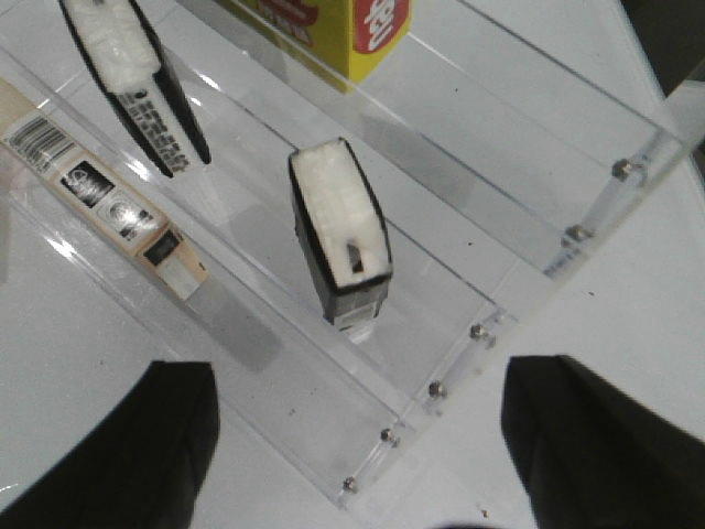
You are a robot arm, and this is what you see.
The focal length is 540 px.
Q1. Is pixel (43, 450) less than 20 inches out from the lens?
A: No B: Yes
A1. B: Yes

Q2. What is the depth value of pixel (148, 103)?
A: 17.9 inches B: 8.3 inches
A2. B: 8.3 inches

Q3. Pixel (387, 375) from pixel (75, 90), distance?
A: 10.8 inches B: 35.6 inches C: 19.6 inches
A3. A: 10.8 inches

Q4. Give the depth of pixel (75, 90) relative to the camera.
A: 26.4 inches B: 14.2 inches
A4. B: 14.2 inches

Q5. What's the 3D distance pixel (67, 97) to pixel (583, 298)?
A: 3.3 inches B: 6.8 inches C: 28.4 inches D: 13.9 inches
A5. D: 13.9 inches

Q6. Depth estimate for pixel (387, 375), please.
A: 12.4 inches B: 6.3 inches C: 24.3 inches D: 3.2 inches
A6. A: 12.4 inches

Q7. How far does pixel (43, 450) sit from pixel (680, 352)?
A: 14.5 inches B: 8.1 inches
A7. A: 14.5 inches

